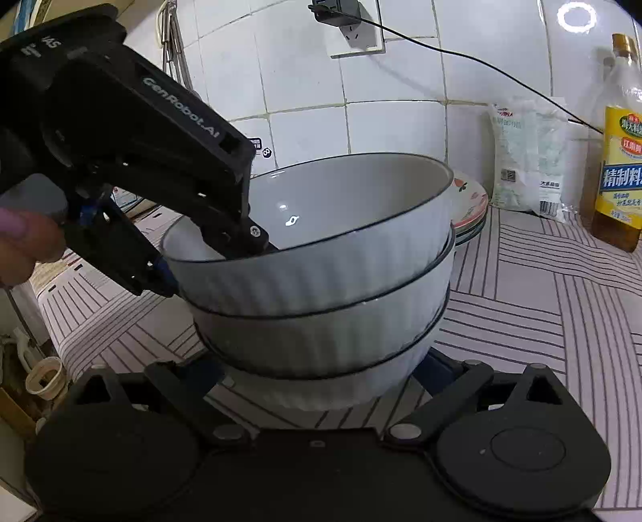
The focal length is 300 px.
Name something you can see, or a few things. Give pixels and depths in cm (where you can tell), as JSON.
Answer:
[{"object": "tall oil bottle", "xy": [620, 161]}, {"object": "white bag", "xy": [525, 161], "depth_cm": 26.5}]

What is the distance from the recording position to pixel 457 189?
0.275 meters

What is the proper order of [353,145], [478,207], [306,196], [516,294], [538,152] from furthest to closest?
[353,145], [538,152], [478,207], [516,294], [306,196]

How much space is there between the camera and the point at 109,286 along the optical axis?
288mm

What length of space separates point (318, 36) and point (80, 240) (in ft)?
1.419

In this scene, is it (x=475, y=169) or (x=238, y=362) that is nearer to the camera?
(x=238, y=362)

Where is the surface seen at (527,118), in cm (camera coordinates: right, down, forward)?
(24.9, -19.0, 25.3)

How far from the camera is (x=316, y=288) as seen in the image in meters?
0.069

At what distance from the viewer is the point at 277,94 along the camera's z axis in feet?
1.444

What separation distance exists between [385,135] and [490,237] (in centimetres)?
22.8

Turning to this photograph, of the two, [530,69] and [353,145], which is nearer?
[530,69]

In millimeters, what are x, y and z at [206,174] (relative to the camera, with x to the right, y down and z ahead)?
(-38, -35, 92)

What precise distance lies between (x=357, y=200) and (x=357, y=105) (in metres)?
0.324

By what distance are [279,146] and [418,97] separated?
10.34 inches

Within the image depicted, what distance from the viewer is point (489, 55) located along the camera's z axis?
0.253 m

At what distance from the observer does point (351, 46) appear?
33.1cm

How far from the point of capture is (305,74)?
39.7 centimetres

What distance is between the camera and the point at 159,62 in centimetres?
49.7
